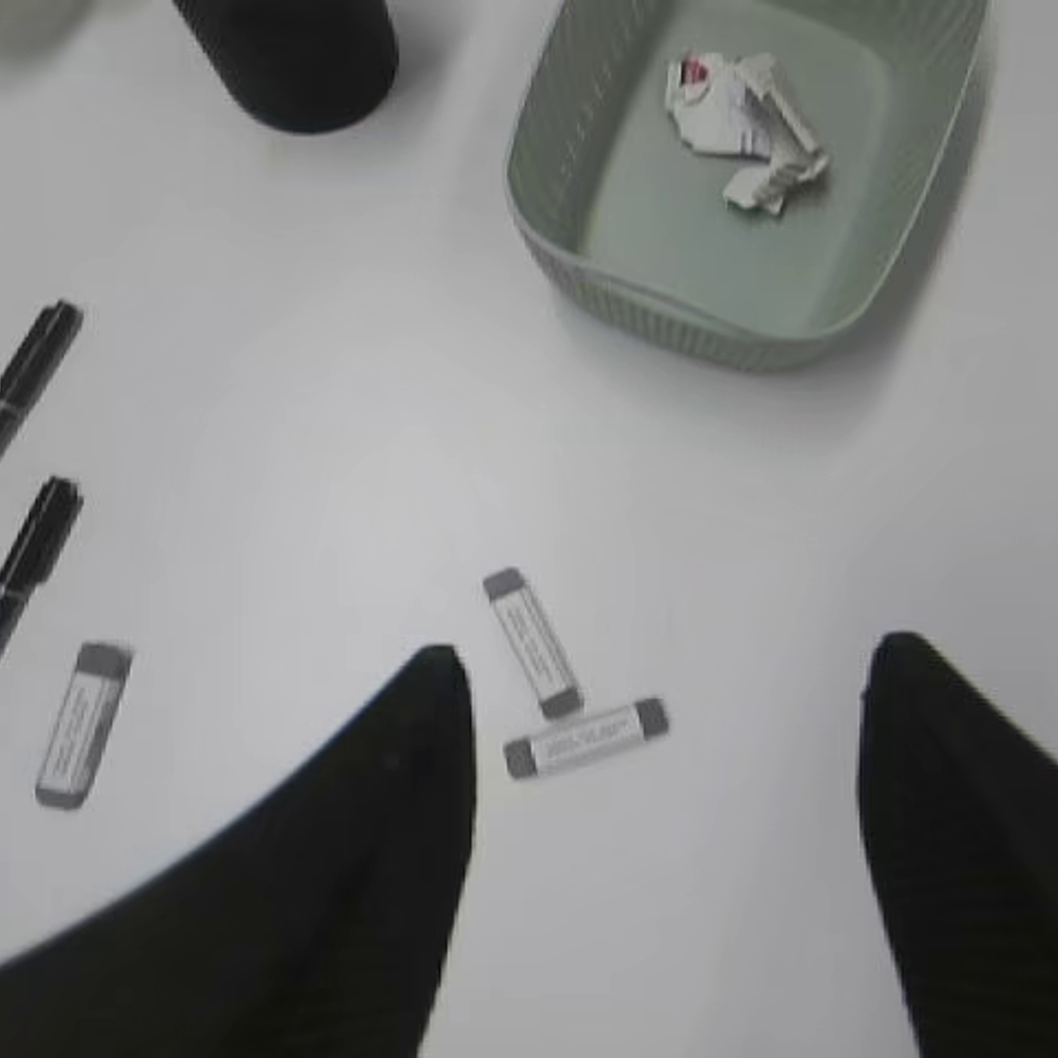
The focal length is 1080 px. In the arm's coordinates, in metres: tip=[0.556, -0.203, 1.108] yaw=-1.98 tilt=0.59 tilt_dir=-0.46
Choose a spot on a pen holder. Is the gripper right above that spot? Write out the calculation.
Pen holder: pixel (307, 65)
Spot straight below the gripper: (635, 683)
Gap right in the picture ≈ -0.129 m
Gap up in the picture ≈ 0.245 m
Picture right, in the arm's axes = (cos(yaw), sin(yaw)) = (cos(-1.98), sin(-1.98)) = (-0.398, -0.917)
Picture up, in the arm's axes = (-sin(yaw), cos(yaw)) = (0.917, -0.398)
Move = gap right · picture right + gap up · picture up = -0.129 · (-0.398, -0.917) + 0.245 · (0.917, -0.398) = (0.276, 0.021) m
Target = tip + move = (0.556, -0.203) + (0.276, 0.021) = (0.832, -0.182) m
Length of the move = √(0.276² + 0.021²) = 0.277 m
Lined up (within 0.02 m)? 0.277 ≥ 0.02, so no
